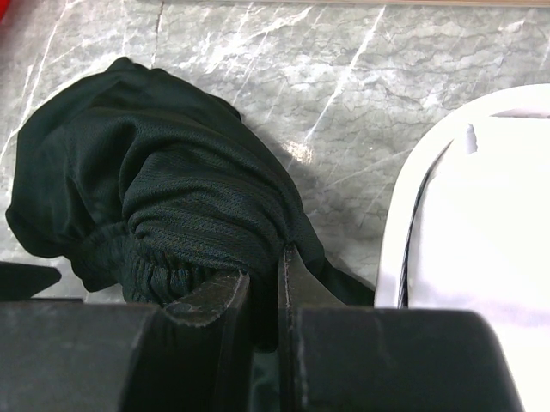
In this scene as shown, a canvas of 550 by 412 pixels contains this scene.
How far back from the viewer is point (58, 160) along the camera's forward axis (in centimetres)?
21.1

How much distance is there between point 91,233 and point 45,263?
17.8cm

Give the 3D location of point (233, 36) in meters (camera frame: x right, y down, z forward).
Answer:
(-0.043, -0.150, 0.299)

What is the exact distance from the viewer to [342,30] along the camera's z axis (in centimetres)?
27.7

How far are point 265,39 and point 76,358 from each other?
30.5 centimetres

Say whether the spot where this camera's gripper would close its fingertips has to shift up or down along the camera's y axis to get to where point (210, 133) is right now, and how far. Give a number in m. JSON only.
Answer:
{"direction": "up", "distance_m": 0.050}

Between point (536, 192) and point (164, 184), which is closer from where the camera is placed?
point (164, 184)

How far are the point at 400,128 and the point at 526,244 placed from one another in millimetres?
121

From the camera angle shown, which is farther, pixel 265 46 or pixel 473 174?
pixel 265 46

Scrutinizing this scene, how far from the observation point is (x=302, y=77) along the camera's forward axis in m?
0.285

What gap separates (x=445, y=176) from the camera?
0.186m

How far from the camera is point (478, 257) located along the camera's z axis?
19.9cm

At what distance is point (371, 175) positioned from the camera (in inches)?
10.69

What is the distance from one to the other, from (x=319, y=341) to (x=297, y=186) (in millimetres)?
256

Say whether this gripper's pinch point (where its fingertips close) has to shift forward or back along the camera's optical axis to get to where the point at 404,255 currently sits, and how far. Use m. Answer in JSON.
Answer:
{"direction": "forward", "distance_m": 0.038}

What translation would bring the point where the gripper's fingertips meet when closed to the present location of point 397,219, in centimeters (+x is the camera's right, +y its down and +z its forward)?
(6.9, -1.0, 3.6)

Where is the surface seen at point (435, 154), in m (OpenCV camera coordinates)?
(0.082, -0.026, 0.180)

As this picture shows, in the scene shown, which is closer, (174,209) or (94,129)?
(174,209)

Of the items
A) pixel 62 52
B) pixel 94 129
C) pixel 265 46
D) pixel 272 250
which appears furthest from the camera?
pixel 62 52

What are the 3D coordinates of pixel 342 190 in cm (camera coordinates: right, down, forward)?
(5.0, -1.1, 27.7)

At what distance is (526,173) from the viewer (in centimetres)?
18.8

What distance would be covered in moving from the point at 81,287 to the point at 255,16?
0.990 ft

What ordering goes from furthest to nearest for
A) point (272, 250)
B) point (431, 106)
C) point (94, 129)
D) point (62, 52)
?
point (62, 52) > point (431, 106) > point (94, 129) > point (272, 250)

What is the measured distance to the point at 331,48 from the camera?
279 millimetres

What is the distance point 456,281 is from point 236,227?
149 mm

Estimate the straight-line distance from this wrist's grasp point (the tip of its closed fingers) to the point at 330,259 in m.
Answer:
0.141

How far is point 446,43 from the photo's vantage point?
258mm
